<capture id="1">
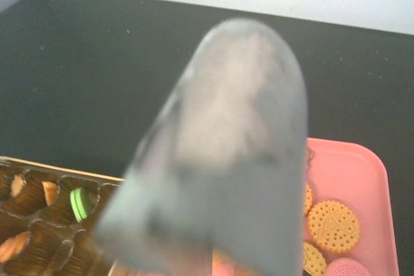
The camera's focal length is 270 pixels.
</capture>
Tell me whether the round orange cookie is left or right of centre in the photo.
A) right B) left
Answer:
A
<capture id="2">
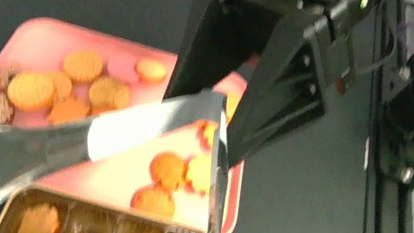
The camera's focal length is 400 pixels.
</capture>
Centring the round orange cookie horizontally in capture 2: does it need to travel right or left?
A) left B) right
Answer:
B
